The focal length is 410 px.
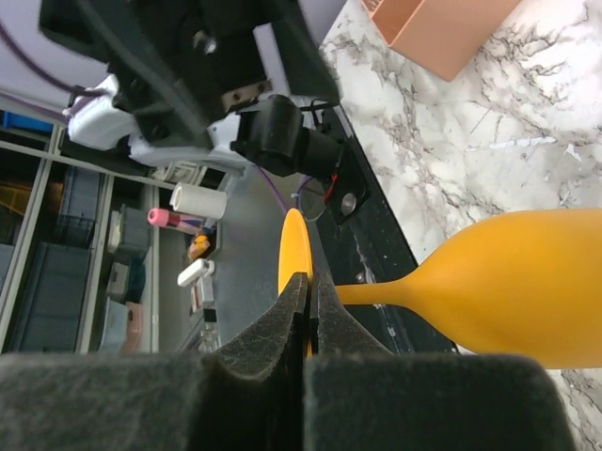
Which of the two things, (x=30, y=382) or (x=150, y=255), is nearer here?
(x=30, y=382)

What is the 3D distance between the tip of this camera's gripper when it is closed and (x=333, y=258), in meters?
0.40

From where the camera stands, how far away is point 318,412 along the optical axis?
1.23 inches

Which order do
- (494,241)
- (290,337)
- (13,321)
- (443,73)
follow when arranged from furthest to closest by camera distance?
(13,321)
(443,73)
(494,241)
(290,337)

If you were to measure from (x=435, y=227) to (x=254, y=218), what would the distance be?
45.5 cm

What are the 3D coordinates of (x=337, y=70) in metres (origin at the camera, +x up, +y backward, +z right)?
(0.244, -0.641, 0.058)

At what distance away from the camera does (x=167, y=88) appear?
0.22 m

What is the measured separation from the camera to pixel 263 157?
1.655 feet

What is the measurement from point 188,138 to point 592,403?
31.1 centimetres

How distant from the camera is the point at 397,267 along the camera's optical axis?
44.3cm

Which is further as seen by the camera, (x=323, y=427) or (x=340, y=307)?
(x=340, y=307)

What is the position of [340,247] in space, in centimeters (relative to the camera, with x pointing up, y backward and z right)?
(-2.9, -53.8, 5.4)

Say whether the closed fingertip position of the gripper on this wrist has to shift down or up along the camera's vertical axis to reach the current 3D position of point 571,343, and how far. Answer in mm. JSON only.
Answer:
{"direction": "down", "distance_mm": 30}

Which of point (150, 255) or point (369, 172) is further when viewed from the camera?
point (150, 255)

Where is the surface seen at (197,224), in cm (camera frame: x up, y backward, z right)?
(0.3, -104.6, -25.8)

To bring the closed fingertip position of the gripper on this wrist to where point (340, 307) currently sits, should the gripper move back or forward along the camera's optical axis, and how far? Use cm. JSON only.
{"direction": "back", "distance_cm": 4.4}

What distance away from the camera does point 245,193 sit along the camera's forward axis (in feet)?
2.84

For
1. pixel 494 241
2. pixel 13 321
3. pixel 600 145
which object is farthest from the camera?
pixel 13 321

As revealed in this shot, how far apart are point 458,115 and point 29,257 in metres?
2.25

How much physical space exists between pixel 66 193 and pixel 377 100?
238.8cm

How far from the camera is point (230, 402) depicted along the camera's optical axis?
4.4 cm

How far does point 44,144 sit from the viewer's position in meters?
2.45

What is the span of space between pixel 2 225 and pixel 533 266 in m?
2.58

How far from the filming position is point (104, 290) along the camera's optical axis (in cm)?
217.4

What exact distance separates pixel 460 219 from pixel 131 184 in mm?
2696

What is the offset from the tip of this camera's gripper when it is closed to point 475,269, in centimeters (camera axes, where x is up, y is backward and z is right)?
(0.1, -2.3, 7.0)

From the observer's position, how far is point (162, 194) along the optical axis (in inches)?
110.34
